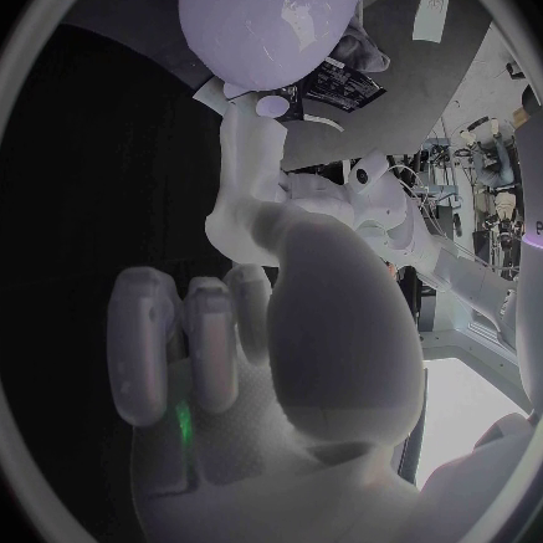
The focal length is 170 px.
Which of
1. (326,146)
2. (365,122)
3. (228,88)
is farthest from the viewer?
(326,146)

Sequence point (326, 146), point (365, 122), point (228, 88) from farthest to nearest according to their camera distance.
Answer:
point (326, 146) > point (365, 122) > point (228, 88)

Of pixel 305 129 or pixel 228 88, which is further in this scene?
pixel 305 129

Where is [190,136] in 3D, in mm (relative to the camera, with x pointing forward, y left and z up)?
(567, 345, 454)

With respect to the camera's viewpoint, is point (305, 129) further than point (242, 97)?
Yes

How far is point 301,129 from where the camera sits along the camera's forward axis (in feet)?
1.43

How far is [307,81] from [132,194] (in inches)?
21.51

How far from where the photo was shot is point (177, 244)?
56.9 centimetres

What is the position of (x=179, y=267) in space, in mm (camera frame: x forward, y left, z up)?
(584, 351, 9)

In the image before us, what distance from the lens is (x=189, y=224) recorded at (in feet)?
2.02

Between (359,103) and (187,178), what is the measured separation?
624mm

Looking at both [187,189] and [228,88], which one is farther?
[187,189]

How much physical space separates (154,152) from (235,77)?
51.7 centimetres

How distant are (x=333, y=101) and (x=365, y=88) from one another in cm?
9.9

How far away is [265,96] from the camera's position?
0.30 m

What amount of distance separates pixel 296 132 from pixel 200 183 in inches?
17.24

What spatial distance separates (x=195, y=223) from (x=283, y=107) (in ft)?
1.61

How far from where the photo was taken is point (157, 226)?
0.49m

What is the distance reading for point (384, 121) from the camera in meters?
0.35

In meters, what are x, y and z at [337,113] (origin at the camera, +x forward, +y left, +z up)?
(0.358, -0.181, 0.347)

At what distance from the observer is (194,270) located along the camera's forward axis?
0.65 meters

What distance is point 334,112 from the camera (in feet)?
1.16

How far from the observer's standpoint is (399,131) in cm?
36.4
